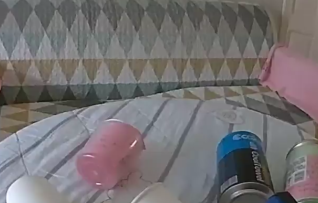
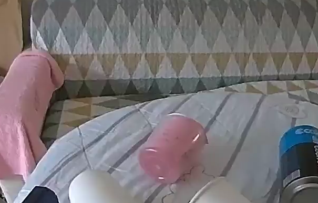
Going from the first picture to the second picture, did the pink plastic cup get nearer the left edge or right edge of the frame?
right edge
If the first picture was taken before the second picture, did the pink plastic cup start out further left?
yes
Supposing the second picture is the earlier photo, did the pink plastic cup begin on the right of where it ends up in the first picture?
yes
